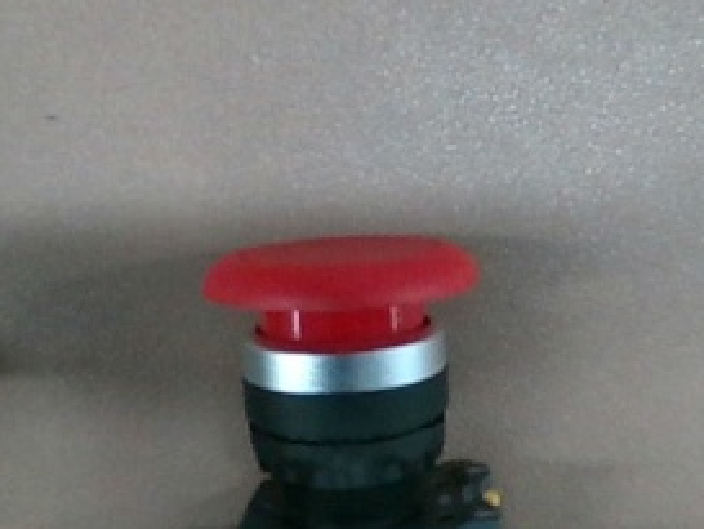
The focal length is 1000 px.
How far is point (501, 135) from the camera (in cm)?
16.1
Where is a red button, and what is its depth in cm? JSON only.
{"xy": [341, 285], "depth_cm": 14.3}
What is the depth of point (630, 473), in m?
0.17
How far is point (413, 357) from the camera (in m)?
0.15
